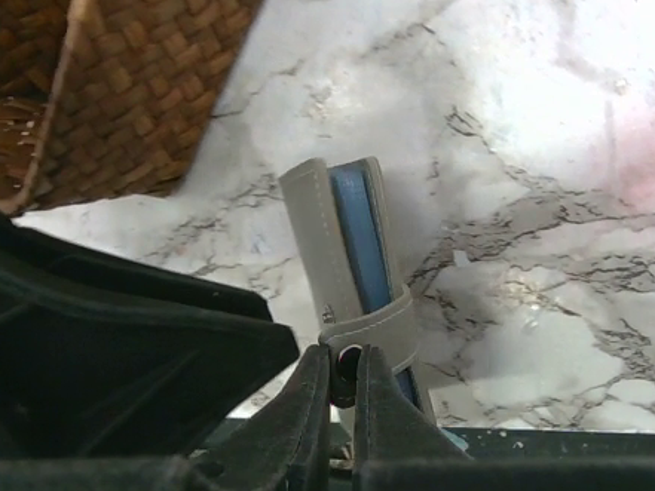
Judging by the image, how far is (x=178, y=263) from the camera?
29.8 centimetres

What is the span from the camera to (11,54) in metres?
0.28

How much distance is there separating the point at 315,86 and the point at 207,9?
0.160 feet

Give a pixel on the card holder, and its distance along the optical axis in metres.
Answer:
[318, 230], 0.180 metres

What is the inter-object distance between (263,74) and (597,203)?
143 millimetres

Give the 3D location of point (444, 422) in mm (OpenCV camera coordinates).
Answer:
(50, 76, 243)

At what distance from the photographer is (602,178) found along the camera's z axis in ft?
0.64

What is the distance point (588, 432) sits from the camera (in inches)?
8.41

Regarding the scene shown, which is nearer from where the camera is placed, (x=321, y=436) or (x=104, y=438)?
(x=321, y=436)

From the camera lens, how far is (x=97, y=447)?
0.15 metres

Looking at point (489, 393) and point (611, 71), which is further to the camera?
point (489, 393)

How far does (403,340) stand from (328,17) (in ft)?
0.44

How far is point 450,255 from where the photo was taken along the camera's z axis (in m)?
0.23

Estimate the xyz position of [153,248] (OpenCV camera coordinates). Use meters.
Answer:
(-0.088, 0.002, 0.304)

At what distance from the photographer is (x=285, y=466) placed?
0.07 metres

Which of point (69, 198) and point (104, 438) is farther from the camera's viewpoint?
point (69, 198)

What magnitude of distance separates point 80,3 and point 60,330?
10.3 centimetres

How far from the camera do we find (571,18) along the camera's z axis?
0.19 metres
